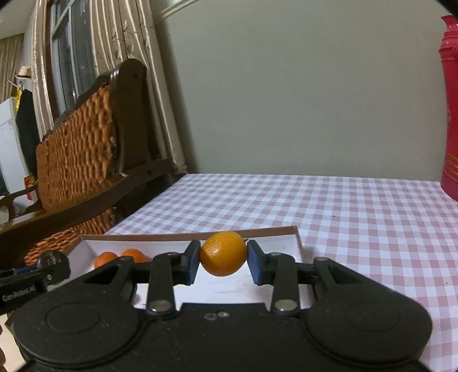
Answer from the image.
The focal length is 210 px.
would the orange fruit near (223, 252) be more than 2 in across
Reply YES or NO. NO.
Of the two, the orange fruit near (223, 252) and the box, which one is farther back? Reply in plain English. The box is deeper.
